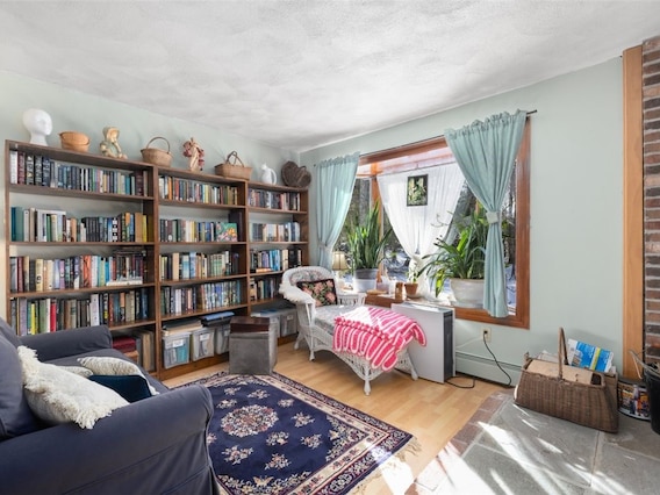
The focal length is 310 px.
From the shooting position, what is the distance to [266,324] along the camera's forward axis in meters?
2.88

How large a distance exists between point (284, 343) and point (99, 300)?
1.99 meters

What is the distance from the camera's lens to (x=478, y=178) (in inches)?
109

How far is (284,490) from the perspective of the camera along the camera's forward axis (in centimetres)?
151

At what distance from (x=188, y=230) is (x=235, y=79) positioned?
1.45 meters

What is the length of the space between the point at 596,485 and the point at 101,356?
2.62 meters

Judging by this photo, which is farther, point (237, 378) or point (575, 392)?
point (237, 378)

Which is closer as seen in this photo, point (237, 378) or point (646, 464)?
point (646, 464)

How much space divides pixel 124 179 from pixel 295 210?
6.36 feet

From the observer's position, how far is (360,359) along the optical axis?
261 centimetres

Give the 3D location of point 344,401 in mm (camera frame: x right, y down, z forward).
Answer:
(103, 1173, 2400)

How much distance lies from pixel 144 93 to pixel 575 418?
379 cm

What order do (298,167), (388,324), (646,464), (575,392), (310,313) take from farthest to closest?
(298,167)
(310,313)
(388,324)
(575,392)
(646,464)

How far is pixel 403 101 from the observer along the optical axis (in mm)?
2807

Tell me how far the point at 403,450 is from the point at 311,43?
2.51 m

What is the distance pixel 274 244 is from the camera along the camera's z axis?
13.2 ft

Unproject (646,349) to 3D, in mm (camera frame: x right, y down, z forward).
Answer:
(1991, 642, 2079)

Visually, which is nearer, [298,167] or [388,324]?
[388,324]

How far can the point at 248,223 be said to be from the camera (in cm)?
337

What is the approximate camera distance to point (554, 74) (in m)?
2.43

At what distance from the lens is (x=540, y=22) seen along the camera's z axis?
185cm

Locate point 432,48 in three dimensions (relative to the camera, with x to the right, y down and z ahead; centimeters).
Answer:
(65, -128, 205)

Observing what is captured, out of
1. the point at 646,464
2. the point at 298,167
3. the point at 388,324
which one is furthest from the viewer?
the point at 298,167
